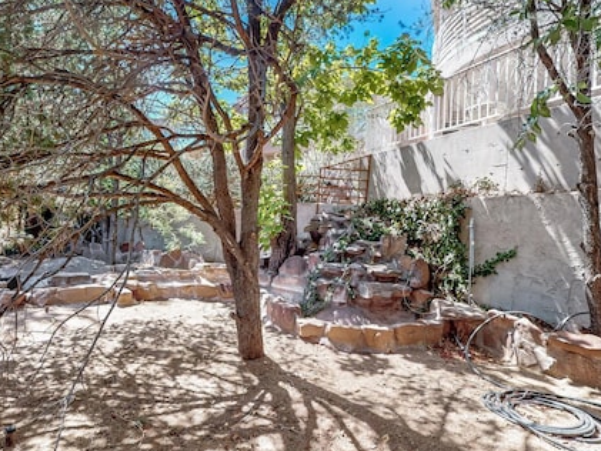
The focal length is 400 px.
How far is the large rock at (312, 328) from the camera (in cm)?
451.2
